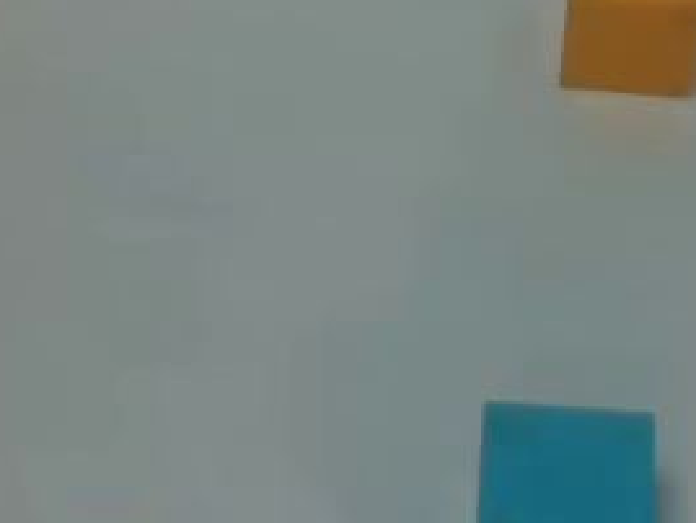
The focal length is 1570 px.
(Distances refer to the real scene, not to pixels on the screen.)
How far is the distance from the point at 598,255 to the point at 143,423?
0.138 meters

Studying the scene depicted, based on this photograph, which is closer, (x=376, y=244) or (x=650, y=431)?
(x=650, y=431)

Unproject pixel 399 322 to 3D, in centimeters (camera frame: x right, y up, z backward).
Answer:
(1.5, -1.7, -44.2)

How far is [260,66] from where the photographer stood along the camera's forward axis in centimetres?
50.7

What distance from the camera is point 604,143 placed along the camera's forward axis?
0.480 metres

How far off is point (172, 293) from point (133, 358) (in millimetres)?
24

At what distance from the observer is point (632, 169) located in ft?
1.550

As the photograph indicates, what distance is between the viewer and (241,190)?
1.557 ft

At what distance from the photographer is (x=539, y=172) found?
474mm

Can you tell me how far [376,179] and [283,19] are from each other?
3.05 inches

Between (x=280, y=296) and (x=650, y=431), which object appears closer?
(x=650, y=431)

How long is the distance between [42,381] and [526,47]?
7.40 inches

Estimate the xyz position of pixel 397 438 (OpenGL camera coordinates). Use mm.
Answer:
(13, -47, -418)

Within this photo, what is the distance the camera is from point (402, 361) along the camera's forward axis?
434 mm

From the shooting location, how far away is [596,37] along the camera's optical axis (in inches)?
18.67

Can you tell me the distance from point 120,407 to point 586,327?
0.427 feet

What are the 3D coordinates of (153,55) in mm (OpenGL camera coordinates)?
(-62, 66, -512)

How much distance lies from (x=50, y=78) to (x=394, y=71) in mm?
109

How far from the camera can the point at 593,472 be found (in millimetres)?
364

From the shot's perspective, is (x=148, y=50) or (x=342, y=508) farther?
(x=148, y=50)

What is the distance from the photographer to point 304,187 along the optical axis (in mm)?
474
